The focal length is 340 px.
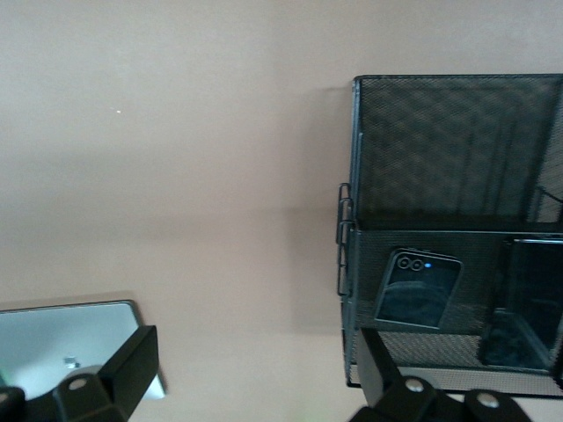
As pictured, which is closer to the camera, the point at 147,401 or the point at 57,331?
the point at 57,331

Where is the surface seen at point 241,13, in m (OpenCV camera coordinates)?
(-0.050, -0.235, 0.398)

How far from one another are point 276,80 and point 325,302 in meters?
0.332

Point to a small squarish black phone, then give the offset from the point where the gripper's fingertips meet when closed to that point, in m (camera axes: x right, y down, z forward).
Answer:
(417, 287), offset (0.150, 0.019, 0.189)

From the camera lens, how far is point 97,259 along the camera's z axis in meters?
0.538

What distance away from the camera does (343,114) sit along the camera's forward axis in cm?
42.9

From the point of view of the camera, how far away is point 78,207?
508 mm

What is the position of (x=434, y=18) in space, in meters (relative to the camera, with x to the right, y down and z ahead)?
(0.171, -0.220, 0.383)

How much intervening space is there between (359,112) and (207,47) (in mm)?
204

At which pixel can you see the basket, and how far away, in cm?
[440, 132], 42.3 cm

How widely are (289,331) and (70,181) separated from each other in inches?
15.95

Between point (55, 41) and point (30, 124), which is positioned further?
point (30, 124)

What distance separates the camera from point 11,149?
48.4 centimetres

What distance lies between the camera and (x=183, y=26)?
40.9cm

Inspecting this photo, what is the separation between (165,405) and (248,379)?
18.4cm

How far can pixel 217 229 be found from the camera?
50.1 cm

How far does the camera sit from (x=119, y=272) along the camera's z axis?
54.3cm

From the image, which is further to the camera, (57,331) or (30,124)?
(57,331)

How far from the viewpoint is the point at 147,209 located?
49.9cm

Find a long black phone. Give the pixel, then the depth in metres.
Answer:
[528, 302], 0.351 metres
